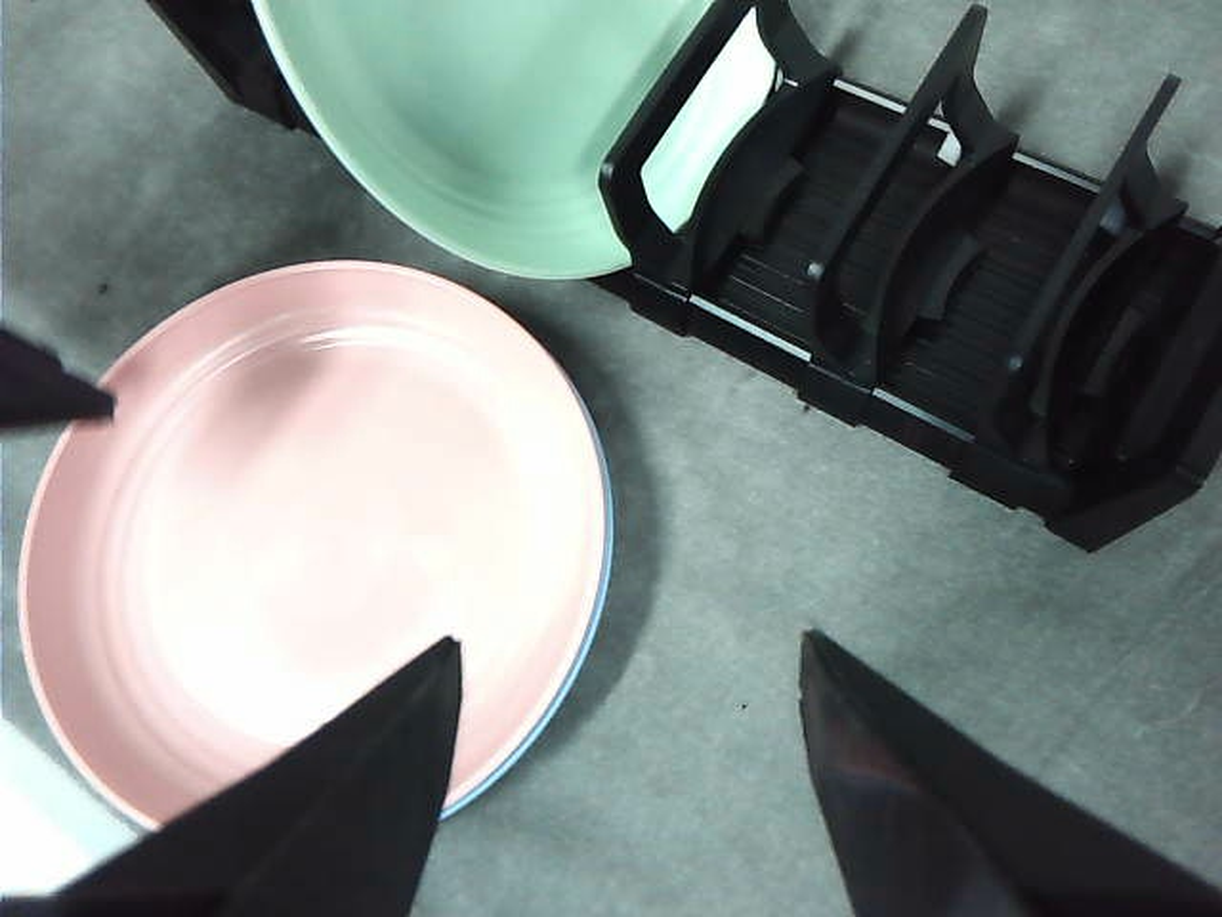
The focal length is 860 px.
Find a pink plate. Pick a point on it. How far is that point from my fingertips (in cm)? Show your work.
Where the fingertips would meet: pixel (633, 662), depth ≈ 12.3 cm
Pink plate: pixel (308, 537), depth ≈ 31.7 cm
Forward = object depth - fingertip depth = 31.7 - 12.3 = 19.4 cm
Right of the fingertips ≈ -11.8 cm
Down from the fingertips ≈ 0.0 cm
Total distance = √(forward² + right² + down²) = √(19.4² + (-11.8)² + 0.0²) = 22.7 cm
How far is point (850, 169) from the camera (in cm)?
32.9
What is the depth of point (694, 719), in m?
0.28
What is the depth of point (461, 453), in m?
0.32
